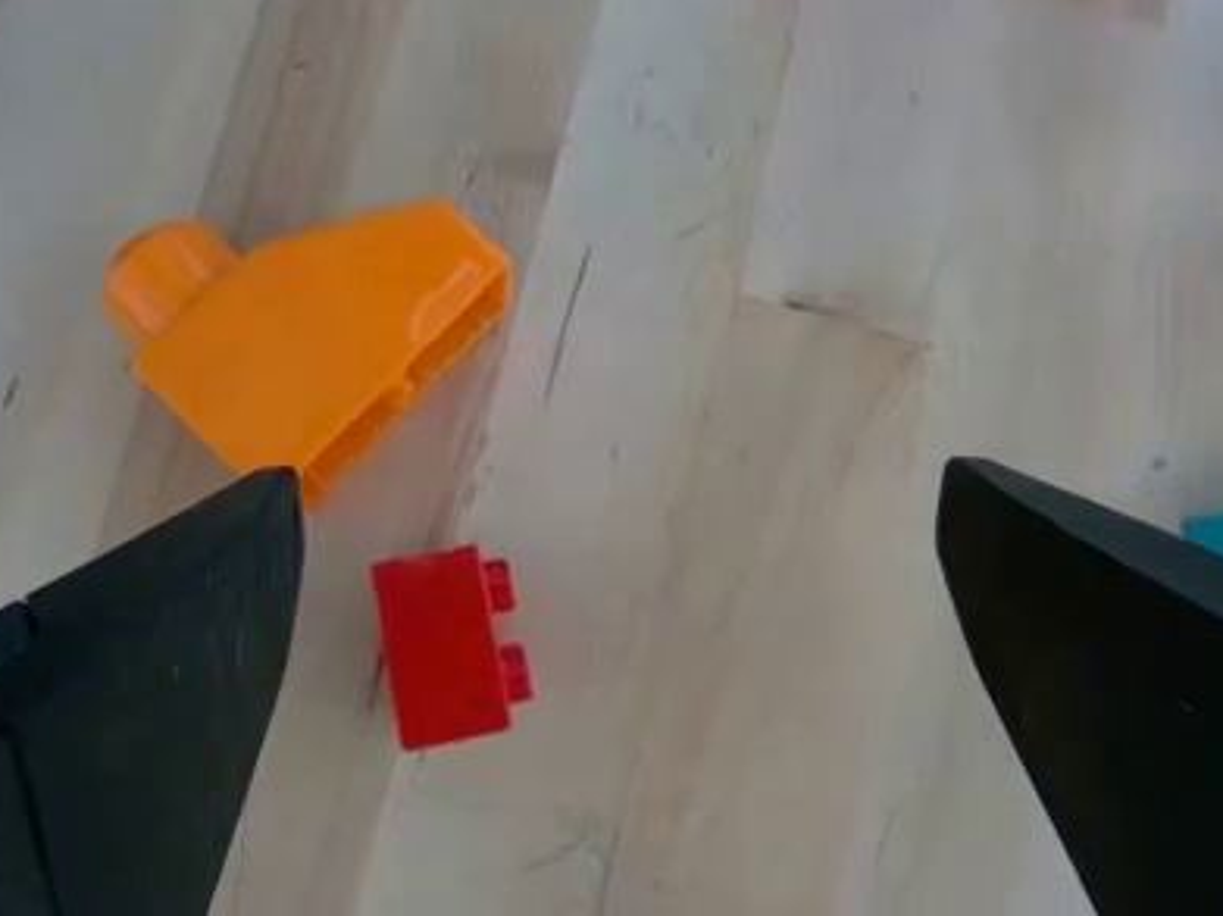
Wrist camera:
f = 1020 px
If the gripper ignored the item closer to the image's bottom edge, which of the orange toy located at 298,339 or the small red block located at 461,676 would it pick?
The orange toy
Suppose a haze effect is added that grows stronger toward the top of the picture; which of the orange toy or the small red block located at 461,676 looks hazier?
The orange toy
